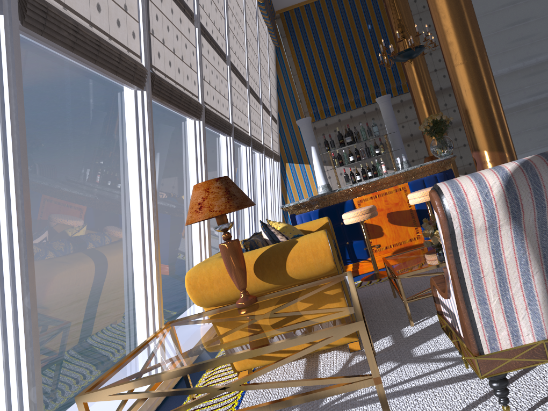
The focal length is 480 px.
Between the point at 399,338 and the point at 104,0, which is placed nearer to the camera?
the point at 104,0

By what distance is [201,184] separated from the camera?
2.81 m

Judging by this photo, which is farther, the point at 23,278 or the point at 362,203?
the point at 362,203

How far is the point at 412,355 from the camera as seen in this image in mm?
2770

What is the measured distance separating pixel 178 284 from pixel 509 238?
71.1ft

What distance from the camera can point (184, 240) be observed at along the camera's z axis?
22.8 metres

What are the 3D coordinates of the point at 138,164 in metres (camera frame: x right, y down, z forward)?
(-0.98, -0.30, 3.49)

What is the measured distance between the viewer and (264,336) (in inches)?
114

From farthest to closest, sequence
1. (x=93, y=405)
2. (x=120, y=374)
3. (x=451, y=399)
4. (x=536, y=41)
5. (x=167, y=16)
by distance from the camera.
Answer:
(x=536, y=41) → (x=120, y=374) → (x=167, y=16) → (x=93, y=405) → (x=451, y=399)

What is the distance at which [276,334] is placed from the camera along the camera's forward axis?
2.91 metres

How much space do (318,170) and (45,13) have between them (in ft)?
16.5

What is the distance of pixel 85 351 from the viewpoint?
19.8 m

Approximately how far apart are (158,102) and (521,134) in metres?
10.4

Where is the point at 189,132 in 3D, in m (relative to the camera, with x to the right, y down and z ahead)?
(-0.77, -0.66, 4.35)

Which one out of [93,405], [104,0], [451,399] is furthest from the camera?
[93,405]

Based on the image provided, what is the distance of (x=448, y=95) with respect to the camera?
11911 millimetres

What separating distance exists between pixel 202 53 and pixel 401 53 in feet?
15.8

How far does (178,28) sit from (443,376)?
3609 mm

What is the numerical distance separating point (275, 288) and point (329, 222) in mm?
1588

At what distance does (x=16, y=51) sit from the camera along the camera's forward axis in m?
2.03

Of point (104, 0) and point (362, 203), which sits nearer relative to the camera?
point (104, 0)

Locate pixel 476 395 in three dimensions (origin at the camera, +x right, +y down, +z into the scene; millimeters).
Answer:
(908, 851, 2111)

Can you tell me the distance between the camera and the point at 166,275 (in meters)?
22.0
